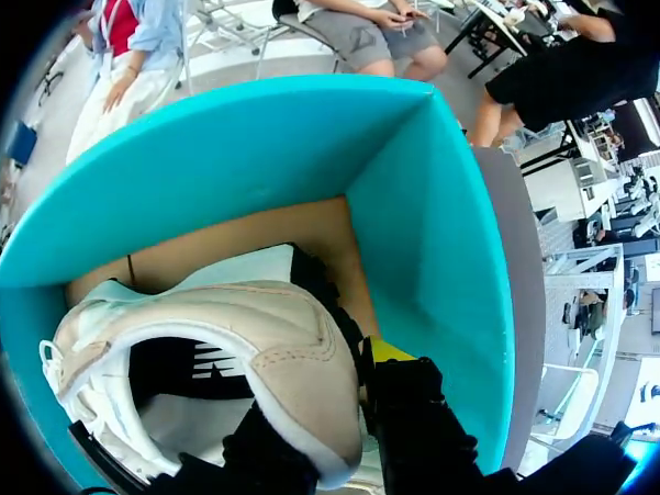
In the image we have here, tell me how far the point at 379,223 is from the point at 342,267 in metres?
0.059

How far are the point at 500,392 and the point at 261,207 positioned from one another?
187 millimetres

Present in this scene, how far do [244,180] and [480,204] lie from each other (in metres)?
0.109

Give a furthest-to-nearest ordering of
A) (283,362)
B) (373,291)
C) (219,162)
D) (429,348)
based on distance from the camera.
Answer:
(373,291)
(429,348)
(219,162)
(283,362)

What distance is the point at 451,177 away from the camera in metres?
0.073

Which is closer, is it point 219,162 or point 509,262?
point 219,162

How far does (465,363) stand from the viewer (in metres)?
0.086

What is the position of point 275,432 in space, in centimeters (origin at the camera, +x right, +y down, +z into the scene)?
(-1.8, 5.5, 5.1)

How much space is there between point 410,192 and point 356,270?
10.2 centimetres

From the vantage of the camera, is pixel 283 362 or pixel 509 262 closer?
pixel 283 362

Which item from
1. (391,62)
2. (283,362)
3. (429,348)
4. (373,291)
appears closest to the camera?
(283,362)

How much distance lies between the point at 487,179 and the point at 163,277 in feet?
1.272

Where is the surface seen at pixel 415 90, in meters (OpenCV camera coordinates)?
(0.030, -0.058, 0.067)

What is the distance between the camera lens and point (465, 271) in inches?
3.10

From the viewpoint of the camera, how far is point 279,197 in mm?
157

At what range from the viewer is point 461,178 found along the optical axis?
0.068 m

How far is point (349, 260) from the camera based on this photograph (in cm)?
19.2

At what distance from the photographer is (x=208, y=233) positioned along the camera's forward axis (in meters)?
0.171

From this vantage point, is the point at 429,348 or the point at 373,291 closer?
the point at 429,348

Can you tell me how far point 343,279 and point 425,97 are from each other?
5.86 inches

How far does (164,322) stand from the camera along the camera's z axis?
6.6 centimetres

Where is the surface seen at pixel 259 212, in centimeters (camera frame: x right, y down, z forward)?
(-5.7, -2.8, 18.1)

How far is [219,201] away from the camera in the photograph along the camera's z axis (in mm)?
130
